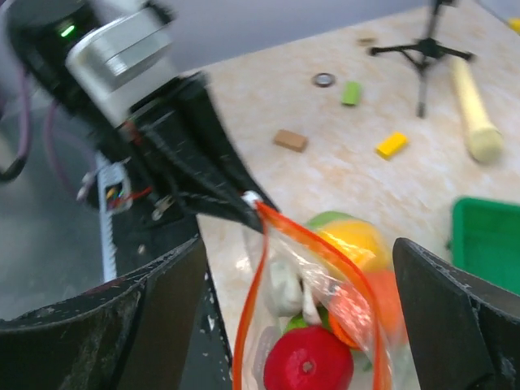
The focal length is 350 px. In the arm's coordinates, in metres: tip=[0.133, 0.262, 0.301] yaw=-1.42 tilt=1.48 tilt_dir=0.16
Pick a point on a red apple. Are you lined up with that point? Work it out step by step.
Red apple: pixel (309, 363)
Going straight down, the gripper lands at: (307, 338)
Gap right in the image ≈ 0.002 m
Gap up in the image ≈ -0.020 m
Image right, in the arm's axes = (cos(yaw), sin(yaw)) = (cos(-1.42), sin(-1.42)) = (0.150, -0.989)
Image up, in the arm's axes = (-sin(yaw), cos(yaw)) = (0.989, 0.150)
Move = gap right × image right + gap up × image up = 0.002 × (0.150, -0.989) + (-0.020) × (0.989, 0.150) = (-0.019, -0.005) m
Goal = tip + move = (0.133, 0.262) + (-0.019, -0.005) = (0.114, 0.257) m
Length of the move = √((-0.019)² + (-0.005)²) = 0.01965 m
Lined up (within 0.02 m)? 0.01965 < 0.02, so yes
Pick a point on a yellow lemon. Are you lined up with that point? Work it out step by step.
Yellow lemon: pixel (350, 235)
Going straight down, the gripper lands at: (307, 338)
Gap right in the image ≈ 0.040 m
Gap up in the image ≈ 0.089 m
Image right, in the arm's axes = (cos(yaw), sin(yaw)) = (cos(-1.42), sin(-1.42)) = (0.150, -0.989)
Image up, in the arm's axes = (-sin(yaw), cos(yaw)) = (0.989, 0.150)
Move = gap right × image right + gap up × image up = 0.040 × (0.150, -0.989) + 0.089 × (0.989, 0.150) = (0.094, -0.026) m
Goal = tip + move = (0.133, 0.262) + (0.094, -0.026) = (0.227, 0.236) m
Length of the move = √(0.094² + (-0.026)²) = 0.098 m
Lined up (within 0.02 m)? 0.098 ≥ 0.02, so no
